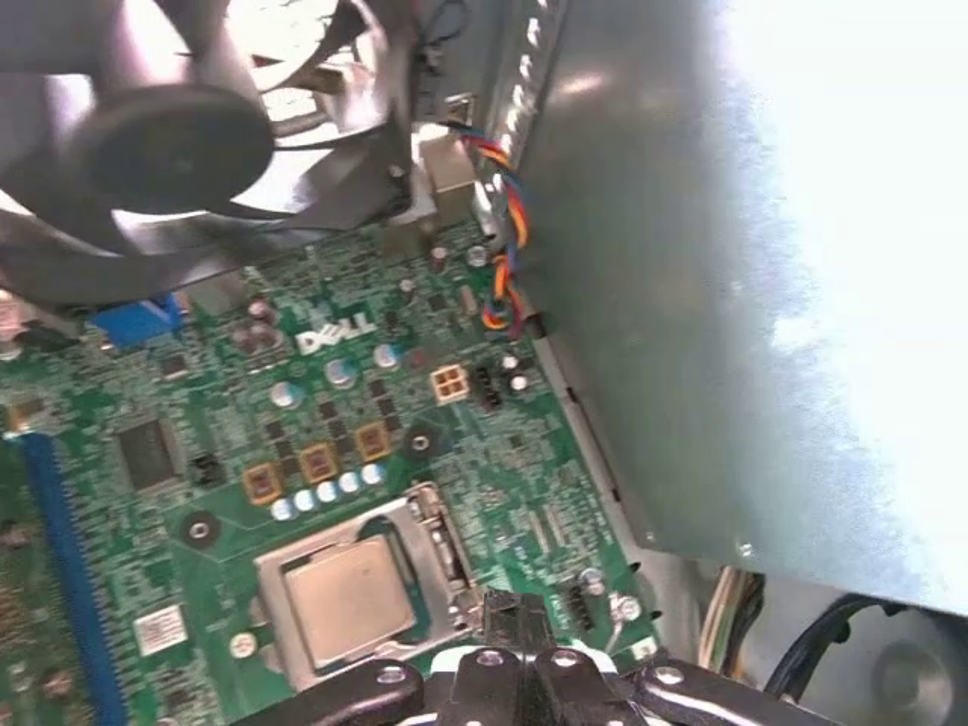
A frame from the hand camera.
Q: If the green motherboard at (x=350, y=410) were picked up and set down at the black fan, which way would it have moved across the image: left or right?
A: left
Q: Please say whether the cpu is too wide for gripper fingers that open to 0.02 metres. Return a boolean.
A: true
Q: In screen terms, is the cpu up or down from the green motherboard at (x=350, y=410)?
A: down
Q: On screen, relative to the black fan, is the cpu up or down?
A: down
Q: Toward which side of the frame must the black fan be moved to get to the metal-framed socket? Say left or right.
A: right
